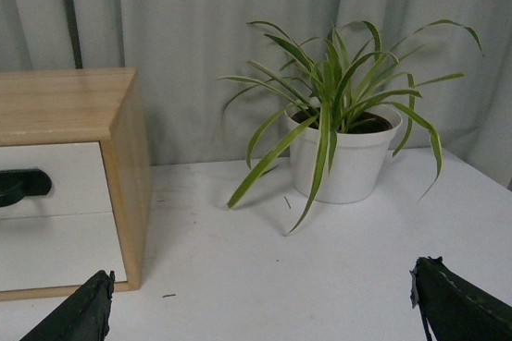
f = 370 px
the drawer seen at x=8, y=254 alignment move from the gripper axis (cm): 24 to the left, 19 down
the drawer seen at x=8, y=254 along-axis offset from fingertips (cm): 24
